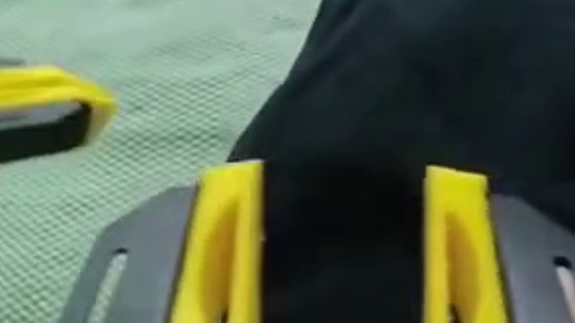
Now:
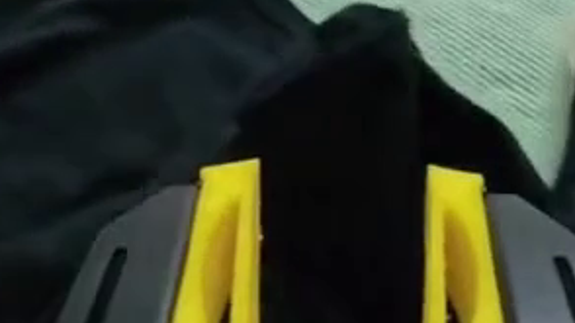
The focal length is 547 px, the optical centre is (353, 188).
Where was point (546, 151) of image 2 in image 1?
hidden
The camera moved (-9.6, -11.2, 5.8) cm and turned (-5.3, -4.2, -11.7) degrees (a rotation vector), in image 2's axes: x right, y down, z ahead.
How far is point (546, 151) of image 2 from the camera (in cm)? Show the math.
Same point in image 1: hidden, so can't triangulate
Estimated depth: about 37.0 cm
